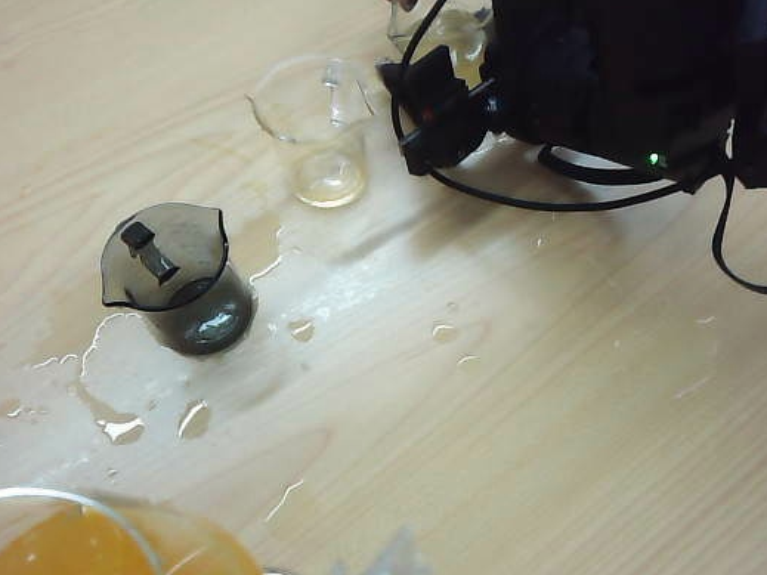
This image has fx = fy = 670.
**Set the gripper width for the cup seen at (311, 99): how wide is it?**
67 mm

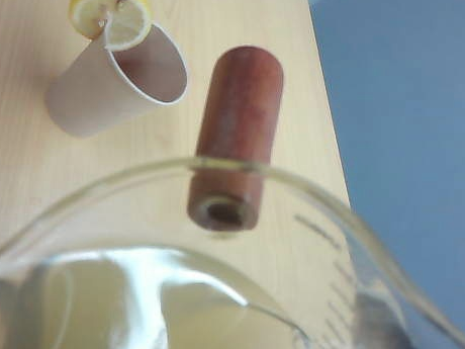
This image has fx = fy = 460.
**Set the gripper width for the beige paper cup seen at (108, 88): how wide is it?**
61 mm

